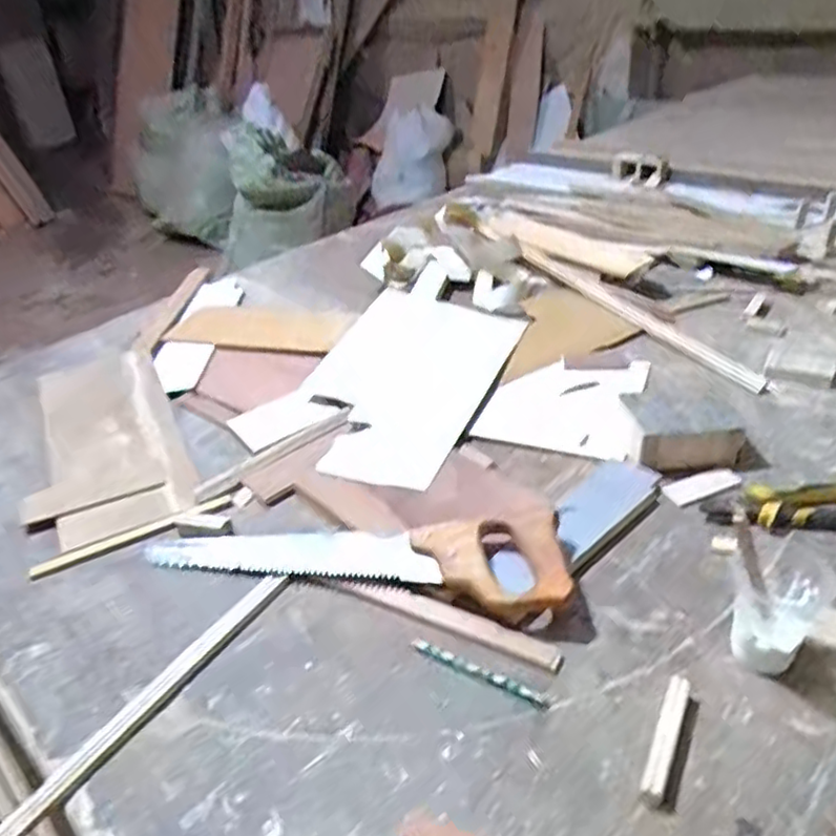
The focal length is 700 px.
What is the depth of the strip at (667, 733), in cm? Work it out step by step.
Edges: (682, 676), (648, 804)
Real span ≈ 9.6 cm
Span in pixels = √((682 − 648)² + (804 − 676)²) = 132 px
Depth = focal length × real span / span in pixels = 700 × 9.6 / 132 = 50.9 cm
